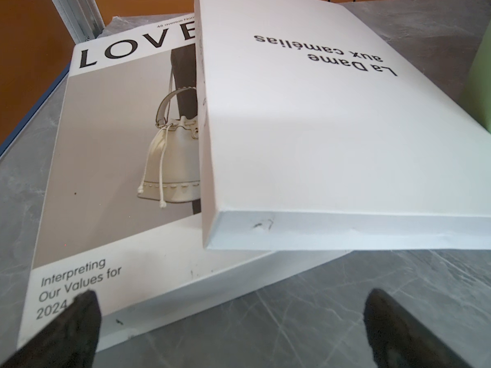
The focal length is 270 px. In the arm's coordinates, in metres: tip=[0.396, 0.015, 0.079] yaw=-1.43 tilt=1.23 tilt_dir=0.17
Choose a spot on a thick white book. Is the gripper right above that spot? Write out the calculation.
Thick white book: pixel (119, 244)
Going straight down, the gripper lands at: (242, 350)
Error right in the picture: about -0.059 m
Error up in the picture: about 0.037 m
Picture right, in the arm's axes = (cos(yaw), sin(yaw)) = (cos(-1.43), sin(-1.43)) = (0.140, -0.990)
Picture up, in the arm's axes = (-sin(yaw), cos(yaw)) = (0.990, 0.140)
Move = error right * picture right + error up * picture up = -0.059 * (0.140, -0.990) + 0.037 * (0.990, 0.140) = (0.028, 0.064) m
New position = tip + move = (0.396, 0.015) + (0.028, 0.064) = (0.424, 0.079) m
Distance to move = sqrt(0.028^2 + 0.064^2) = 0.070 m
Lined up (within 0.02 m)? 0.070 >= 0.02, so no
